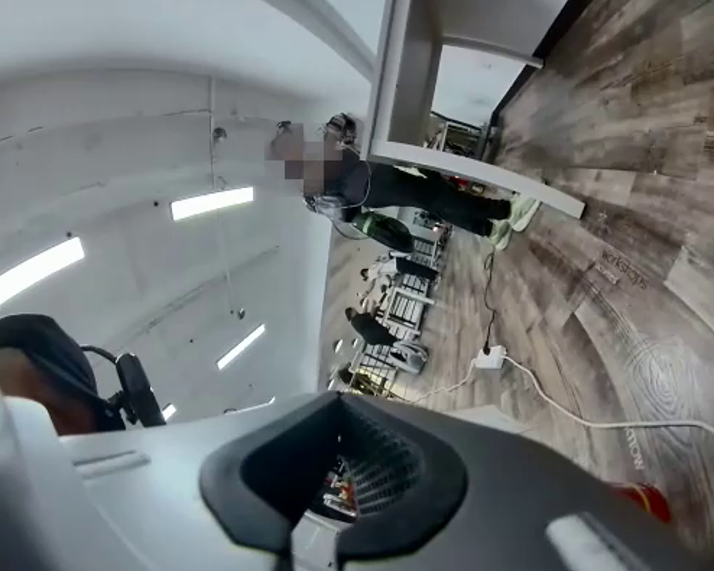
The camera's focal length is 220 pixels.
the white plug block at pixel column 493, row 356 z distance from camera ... 0.81 m
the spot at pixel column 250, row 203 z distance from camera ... 3.32 m
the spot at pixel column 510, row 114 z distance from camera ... 1.55 m
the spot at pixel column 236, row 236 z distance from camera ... 3.32 m
